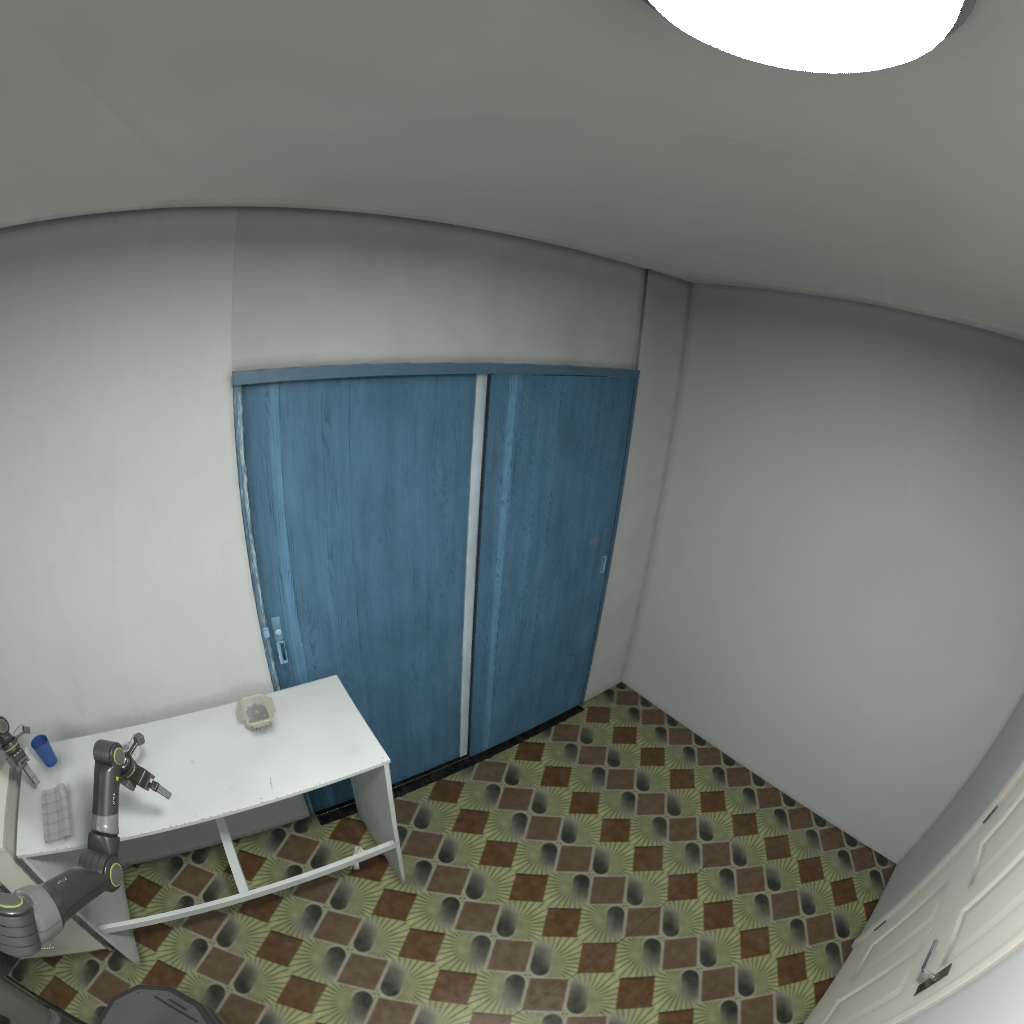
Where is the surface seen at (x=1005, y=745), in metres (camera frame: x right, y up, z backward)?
(2.007, -0.950, -1.184)

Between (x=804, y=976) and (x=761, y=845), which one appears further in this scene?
(x=761, y=845)

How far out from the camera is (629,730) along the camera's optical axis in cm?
288.1

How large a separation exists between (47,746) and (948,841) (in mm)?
3402

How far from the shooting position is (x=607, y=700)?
314.5 centimetres

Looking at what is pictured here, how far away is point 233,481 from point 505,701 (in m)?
1.825

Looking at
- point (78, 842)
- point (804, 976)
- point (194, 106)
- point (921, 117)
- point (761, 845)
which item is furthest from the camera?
point (761, 845)

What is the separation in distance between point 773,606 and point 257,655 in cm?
240.3

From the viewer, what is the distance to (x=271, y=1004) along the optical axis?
111.3 cm

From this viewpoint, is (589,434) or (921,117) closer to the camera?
(921,117)

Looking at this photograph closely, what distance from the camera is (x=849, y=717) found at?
6.593 ft

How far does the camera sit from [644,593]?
3070mm

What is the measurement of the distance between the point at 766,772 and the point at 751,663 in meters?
0.717

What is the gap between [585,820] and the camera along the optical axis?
223.1cm

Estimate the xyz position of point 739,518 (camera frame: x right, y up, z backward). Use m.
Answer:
(1.187, -0.034, -2.454)

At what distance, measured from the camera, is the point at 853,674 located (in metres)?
1.992

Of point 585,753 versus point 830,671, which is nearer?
point 830,671

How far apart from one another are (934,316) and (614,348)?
1.490 metres

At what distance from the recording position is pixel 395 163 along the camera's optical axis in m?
0.900

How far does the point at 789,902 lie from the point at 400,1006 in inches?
71.25

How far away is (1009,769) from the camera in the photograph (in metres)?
1.010

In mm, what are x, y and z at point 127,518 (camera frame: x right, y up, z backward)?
(-1188, -20, -1246)

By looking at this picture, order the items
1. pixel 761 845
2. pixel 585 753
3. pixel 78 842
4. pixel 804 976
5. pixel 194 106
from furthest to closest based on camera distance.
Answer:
pixel 585 753 > pixel 761 845 > pixel 804 976 > pixel 78 842 > pixel 194 106
